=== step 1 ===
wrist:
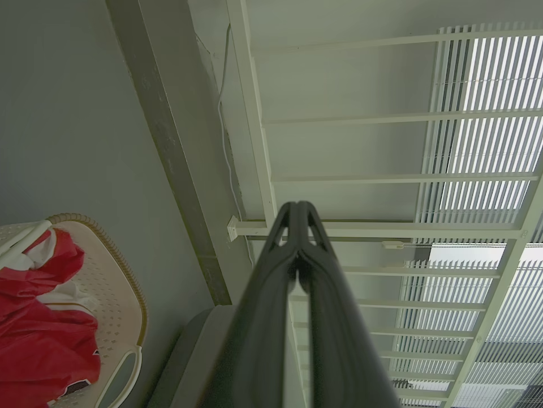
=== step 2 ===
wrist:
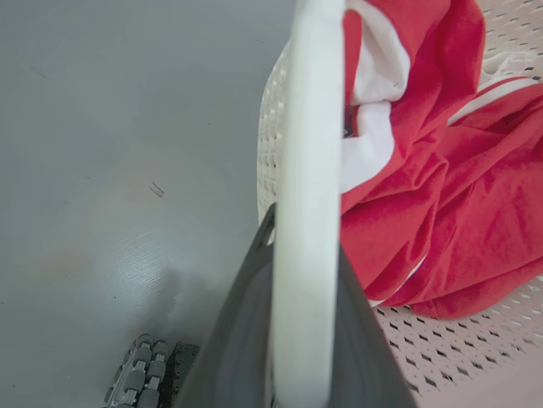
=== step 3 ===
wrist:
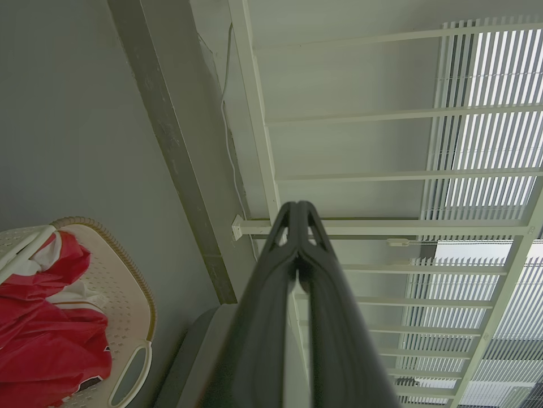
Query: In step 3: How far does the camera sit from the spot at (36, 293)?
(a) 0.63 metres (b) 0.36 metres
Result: (b) 0.36 metres
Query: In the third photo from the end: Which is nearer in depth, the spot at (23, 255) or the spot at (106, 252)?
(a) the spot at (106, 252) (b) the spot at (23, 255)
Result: (b) the spot at (23, 255)
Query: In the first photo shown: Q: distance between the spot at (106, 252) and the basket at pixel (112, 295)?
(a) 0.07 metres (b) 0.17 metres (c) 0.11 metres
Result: (c) 0.11 metres
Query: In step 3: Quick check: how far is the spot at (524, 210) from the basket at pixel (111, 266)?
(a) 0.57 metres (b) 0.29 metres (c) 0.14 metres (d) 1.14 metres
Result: (d) 1.14 metres
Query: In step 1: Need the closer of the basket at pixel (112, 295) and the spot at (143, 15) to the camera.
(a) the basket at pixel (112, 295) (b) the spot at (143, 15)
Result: (a) the basket at pixel (112, 295)
